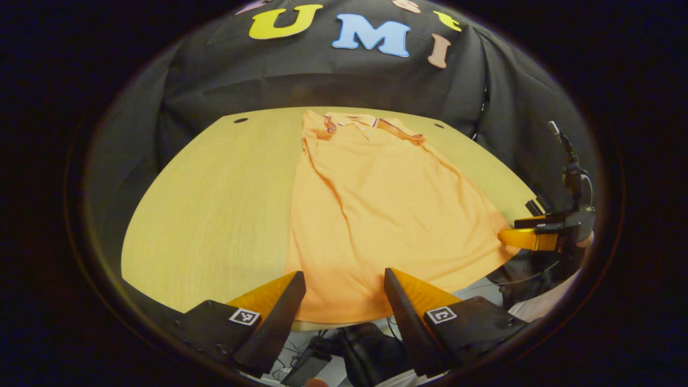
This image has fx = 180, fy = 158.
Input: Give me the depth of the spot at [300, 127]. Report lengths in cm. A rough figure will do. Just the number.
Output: 45
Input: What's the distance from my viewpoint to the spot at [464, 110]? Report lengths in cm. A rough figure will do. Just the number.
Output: 74
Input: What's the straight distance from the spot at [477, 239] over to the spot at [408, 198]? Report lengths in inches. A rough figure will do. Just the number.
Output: 6
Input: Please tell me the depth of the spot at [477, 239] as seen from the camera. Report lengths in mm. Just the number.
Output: 202
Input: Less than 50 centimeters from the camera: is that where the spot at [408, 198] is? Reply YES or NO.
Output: YES.
